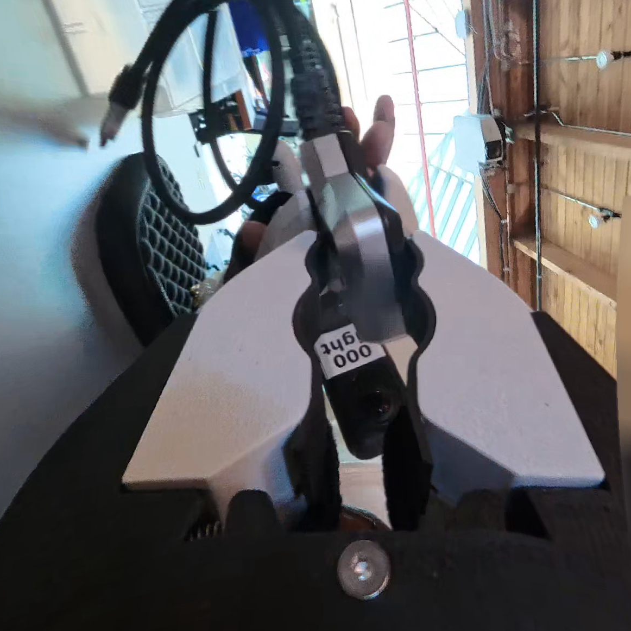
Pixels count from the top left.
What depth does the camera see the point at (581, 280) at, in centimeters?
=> ~361.7 cm.
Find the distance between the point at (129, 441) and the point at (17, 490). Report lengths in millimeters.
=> ~115 mm.
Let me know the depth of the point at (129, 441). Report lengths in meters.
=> ~0.074 m.
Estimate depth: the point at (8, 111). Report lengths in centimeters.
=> ~20.4 cm.
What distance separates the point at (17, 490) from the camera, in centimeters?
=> ~16.2 cm.
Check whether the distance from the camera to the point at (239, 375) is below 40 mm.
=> No.
